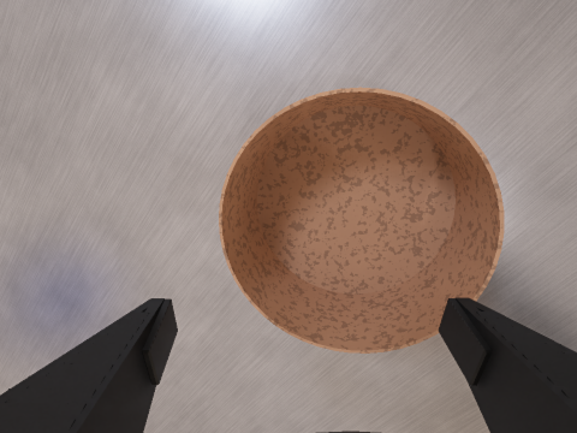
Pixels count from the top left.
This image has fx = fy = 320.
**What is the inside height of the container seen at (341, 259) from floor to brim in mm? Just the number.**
54

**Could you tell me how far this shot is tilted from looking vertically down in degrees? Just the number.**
19

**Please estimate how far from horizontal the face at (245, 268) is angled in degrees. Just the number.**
90

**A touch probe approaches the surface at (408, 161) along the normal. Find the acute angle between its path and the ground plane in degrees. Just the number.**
90

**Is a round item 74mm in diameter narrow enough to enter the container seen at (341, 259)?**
Yes.

